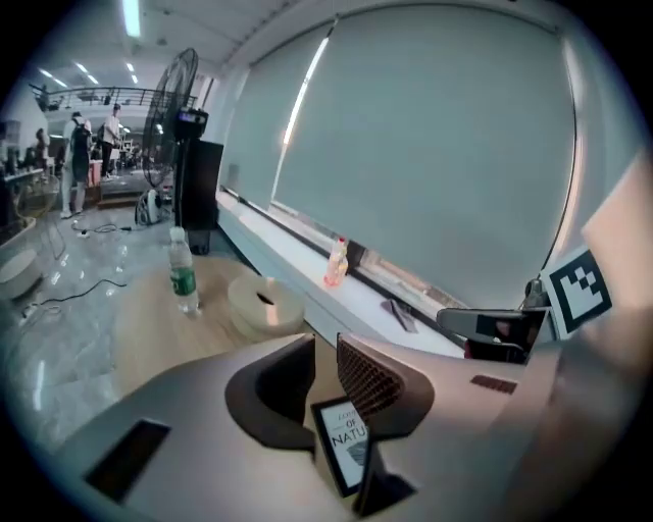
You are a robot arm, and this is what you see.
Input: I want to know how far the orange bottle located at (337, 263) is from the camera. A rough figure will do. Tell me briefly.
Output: Close to 33 inches.
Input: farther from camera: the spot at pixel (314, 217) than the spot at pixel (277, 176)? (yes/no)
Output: No.
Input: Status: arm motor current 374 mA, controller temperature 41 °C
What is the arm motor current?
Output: 374 mA
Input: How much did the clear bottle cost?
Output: I can't tell its price from the photo.
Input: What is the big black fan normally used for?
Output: It is used to move air and keep people cool.
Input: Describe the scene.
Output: A gripper is over a round wooden table in a bright indoor space with a shiny floor. A clear bottle and a roll of tape are on the table, beside a long window ledge with pale green blinds above it. A large black fan and some people are in the background.
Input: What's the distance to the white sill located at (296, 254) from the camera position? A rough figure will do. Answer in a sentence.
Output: That's 44 inches.
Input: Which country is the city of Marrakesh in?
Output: Morocco
